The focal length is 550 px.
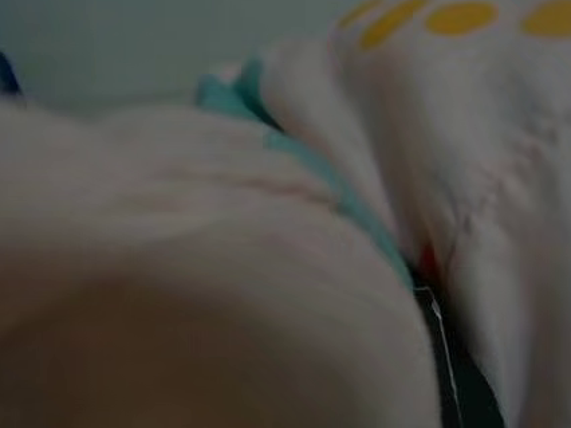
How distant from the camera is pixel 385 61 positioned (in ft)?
0.322

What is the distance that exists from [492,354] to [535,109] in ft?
0.122

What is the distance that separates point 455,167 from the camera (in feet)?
0.259

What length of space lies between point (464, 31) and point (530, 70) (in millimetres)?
17

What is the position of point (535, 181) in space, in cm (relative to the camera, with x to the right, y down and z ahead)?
(3.6, -0.5, 7.6)

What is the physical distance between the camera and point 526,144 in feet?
0.255

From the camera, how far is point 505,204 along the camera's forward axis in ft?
0.249

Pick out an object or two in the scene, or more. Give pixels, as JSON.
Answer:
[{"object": "pink fabric", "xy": [302, 346]}]

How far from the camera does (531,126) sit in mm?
79

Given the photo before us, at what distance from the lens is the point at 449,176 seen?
0.079m

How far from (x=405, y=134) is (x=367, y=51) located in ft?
0.081

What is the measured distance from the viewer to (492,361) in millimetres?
75

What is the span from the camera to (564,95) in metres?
0.080

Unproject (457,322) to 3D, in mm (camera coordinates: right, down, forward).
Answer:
(25, 16, 77)

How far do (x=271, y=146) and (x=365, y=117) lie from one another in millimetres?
22
